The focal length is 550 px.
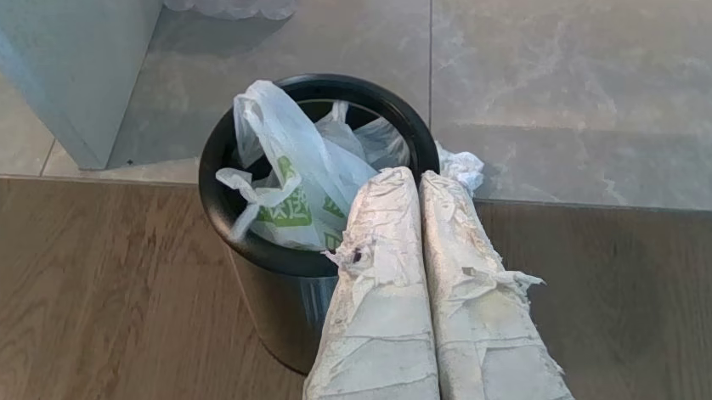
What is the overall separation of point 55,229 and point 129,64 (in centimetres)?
30.8

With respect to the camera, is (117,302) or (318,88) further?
(117,302)

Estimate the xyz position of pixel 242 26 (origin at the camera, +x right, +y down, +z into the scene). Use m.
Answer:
(-0.215, -0.325, 1.045)

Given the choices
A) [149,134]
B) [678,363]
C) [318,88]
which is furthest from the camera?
[149,134]

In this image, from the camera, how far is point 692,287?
770 mm

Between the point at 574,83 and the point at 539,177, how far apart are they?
0.22 metres

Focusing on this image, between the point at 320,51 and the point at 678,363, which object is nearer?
the point at 678,363

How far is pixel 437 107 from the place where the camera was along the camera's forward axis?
93.8 centimetres

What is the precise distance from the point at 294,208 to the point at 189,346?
379 mm

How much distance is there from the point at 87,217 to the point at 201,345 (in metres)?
0.28

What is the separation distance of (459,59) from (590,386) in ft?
1.94

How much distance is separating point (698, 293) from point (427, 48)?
0.60m

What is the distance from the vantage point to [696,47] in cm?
101.2

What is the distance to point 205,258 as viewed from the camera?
0.80 metres

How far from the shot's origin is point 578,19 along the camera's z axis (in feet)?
3.44

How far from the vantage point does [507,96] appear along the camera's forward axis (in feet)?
3.11

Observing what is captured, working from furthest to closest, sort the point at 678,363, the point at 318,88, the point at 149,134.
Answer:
the point at 149,134 > the point at 678,363 > the point at 318,88

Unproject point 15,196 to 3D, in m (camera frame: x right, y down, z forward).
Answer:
(-0.530, -0.005, 0.855)

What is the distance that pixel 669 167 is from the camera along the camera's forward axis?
0.87 metres

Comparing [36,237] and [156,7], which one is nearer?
[36,237]

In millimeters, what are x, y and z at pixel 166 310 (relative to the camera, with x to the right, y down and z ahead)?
(-264, 154, 758)

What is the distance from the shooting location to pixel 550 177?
0.86m

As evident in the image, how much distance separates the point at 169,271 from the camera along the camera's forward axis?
0.79 meters
